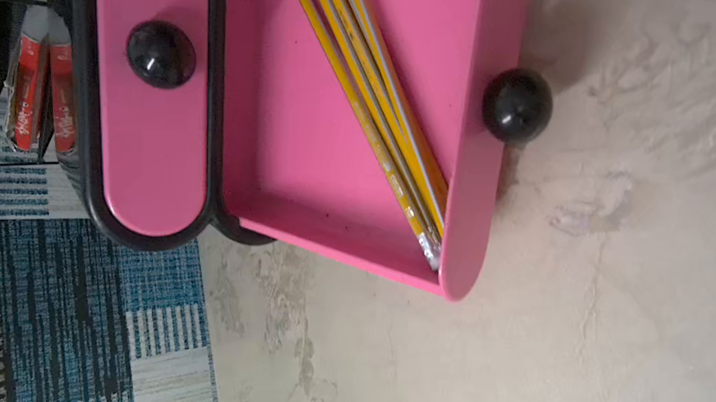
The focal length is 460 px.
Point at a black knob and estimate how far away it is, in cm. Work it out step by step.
Pixel: (161, 52)
Opposite edges: (144, 81), (177, 27)
Apparent size = √((177 - 144)² + (81 - 27)²) = 63 px
True size ≈ 3.0 cm
Distance = focal length · true size / apparent size = 460 · 3.0 / 63 = 21.9 cm
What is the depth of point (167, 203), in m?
0.266
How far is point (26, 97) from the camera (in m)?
0.442
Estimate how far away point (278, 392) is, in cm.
54.0
